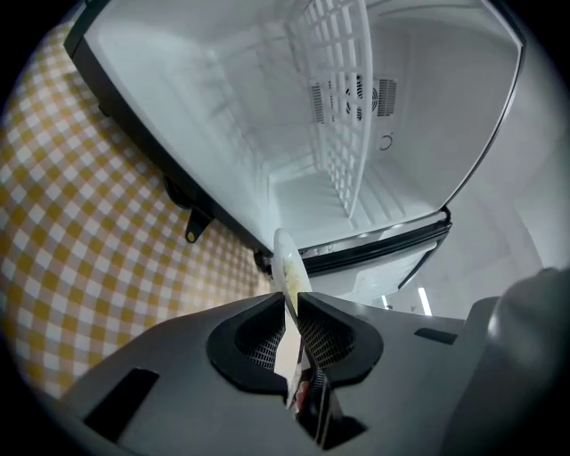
Of the two, point (219, 218) and point (250, 156), which is closest to the camera? Return JSON.
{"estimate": "point (219, 218)"}
From where the camera sits, does point (221, 259) lie nearer than point (175, 269)? Return JSON.
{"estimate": false}
distance from camera to point (215, 157)? (Unit: inches) Return JSON.
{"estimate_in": 5.1}
Give me the depth of point (376, 173). (Unit: inches) Return JSON.
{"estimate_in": 12.2}
How far off is point (198, 224) from whoever took this picture? (Unit: inches) Return JSON.
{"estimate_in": 5.2}
